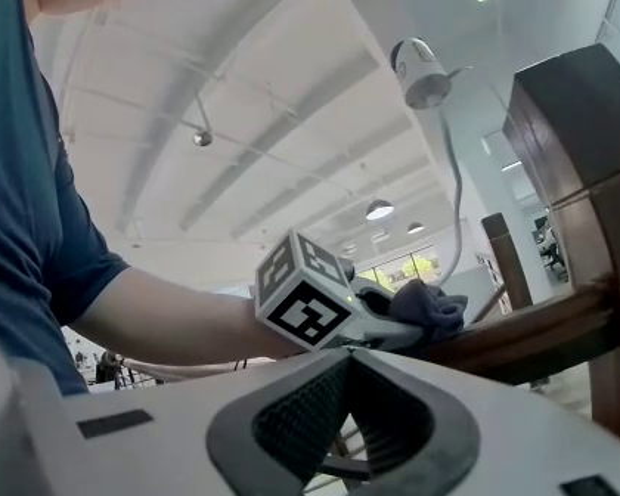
measured depth of the cloth located at (428, 307)	0.8 ft
the spot at (359, 257) distance to camera	22.8 ft
the spot at (231, 99) distance from lens	8.3 ft
distance from camera to the spot at (264, 114)	9.6 ft
the spot at (163, 177) camera depth	11.5 ft
camera-to-spot at (419, 322) distance	0.8 ft
the spot at (256, 195) distance to camera	15.5 ft
